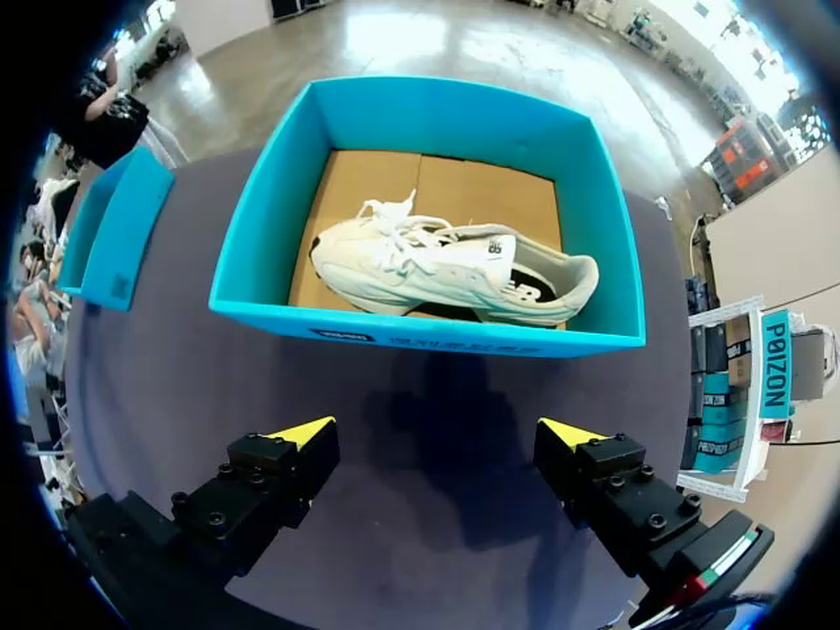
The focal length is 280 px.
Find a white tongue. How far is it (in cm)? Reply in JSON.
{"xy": [491, 255], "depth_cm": 21.6}
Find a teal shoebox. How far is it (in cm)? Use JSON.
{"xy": [415, 114], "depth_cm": 28.7}
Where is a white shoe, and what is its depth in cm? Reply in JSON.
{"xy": [389, 261], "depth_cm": 23.5}
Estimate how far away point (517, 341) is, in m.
0.204
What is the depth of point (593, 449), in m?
0.071
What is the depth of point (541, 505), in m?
0.290
